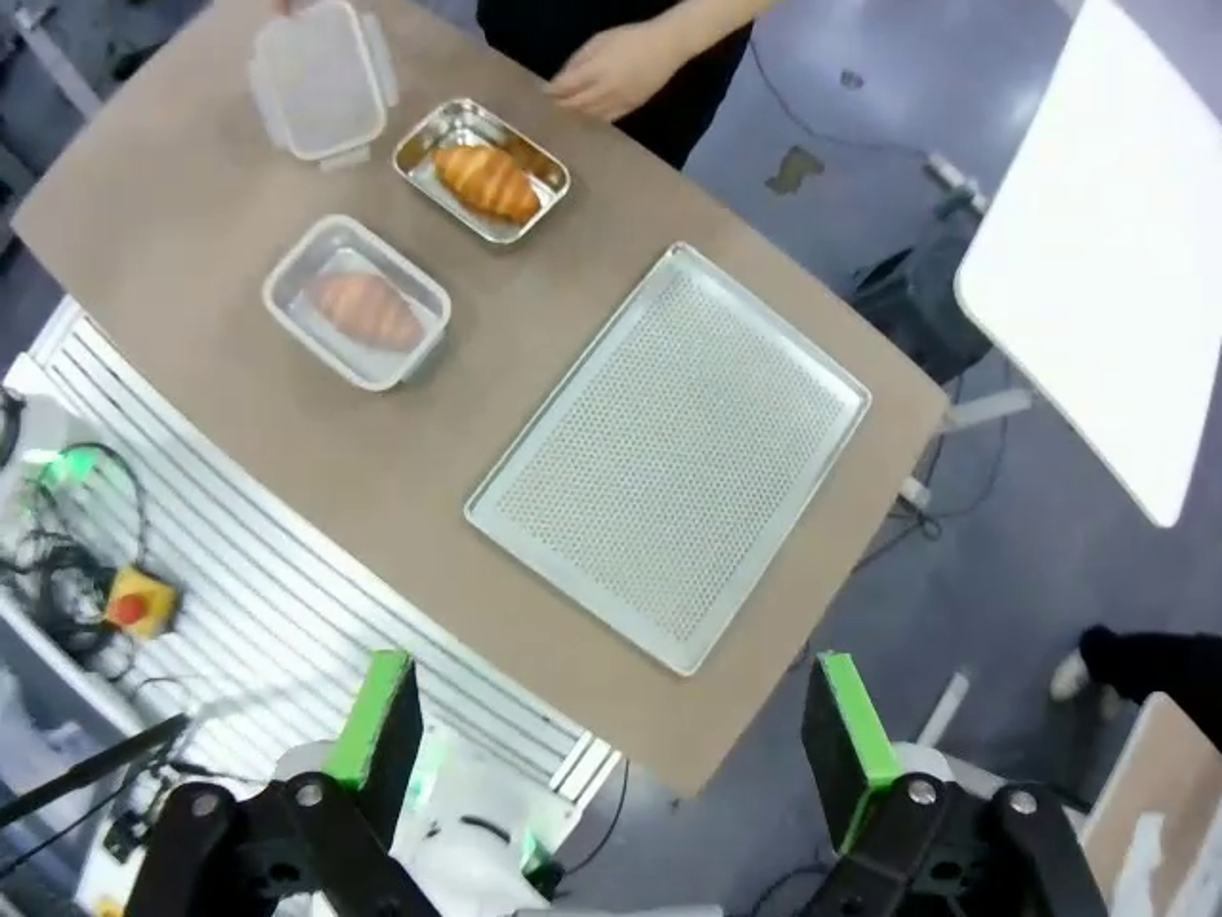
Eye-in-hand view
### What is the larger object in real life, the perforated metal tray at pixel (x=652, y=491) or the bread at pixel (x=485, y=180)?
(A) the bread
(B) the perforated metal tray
(B) the perforated metal tray

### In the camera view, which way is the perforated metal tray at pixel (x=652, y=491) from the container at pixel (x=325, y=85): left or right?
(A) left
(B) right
(B) right

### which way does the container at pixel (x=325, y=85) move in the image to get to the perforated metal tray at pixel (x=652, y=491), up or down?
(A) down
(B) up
(A) down

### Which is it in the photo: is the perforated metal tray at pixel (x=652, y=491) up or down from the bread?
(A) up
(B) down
(B) down

